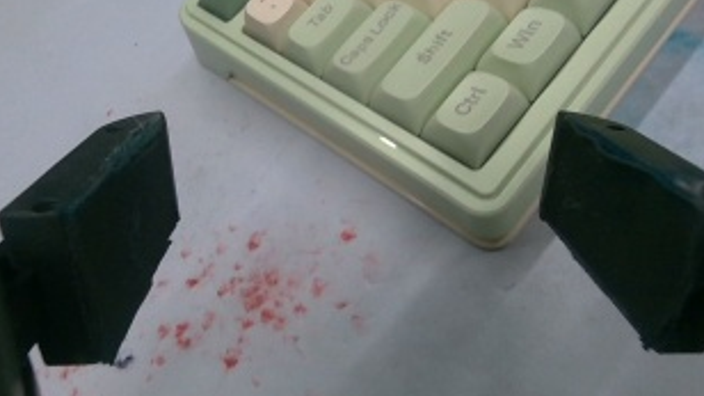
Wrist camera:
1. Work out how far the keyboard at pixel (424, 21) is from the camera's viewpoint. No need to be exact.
Around 143mm.
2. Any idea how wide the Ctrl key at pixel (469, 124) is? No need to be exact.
Best guess: 22mm.
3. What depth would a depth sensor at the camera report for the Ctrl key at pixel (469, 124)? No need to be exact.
Maybe 120mm.
